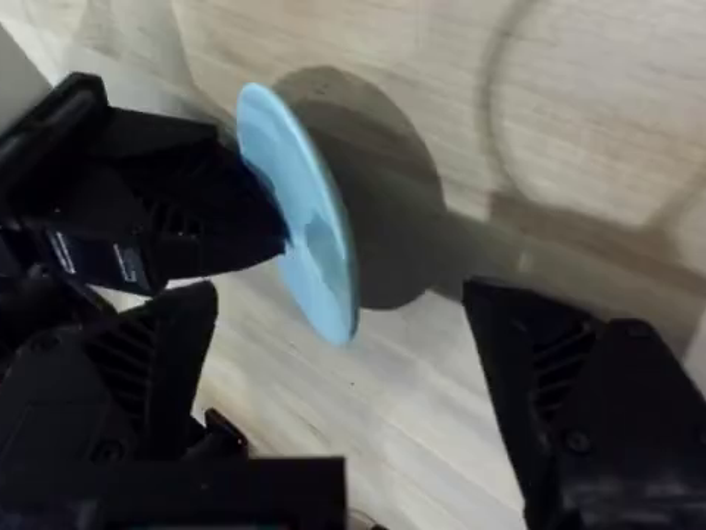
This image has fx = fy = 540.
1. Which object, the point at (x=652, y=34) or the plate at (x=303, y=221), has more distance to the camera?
Comparing the plate at (x=303, y=221) and the point at (x=652, y=34), the more distant object is the plate at (x=303, y=221).
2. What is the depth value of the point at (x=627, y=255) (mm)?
The distance between the camera and the point at (x=627, y=255) comes out to 172 mm.
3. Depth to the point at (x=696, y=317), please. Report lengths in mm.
From where the picture was taken, the point at (x=696, y=317) is about 167 mm away.
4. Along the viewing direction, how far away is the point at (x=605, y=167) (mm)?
Measured from the camera, the point at (x=605, y=167) is 165 mm away.
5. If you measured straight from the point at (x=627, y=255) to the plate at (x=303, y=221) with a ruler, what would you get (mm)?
The real-world distance between the point at (x=627, y=255) and the plate at (x=303, y=221) is approximately 120 mm.
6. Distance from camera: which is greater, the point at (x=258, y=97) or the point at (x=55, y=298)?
Comparing how far the point at (x=258, y=97) and the point at (x=55, y=298) are from the camera, the farther is the point at (x=55, y=298).
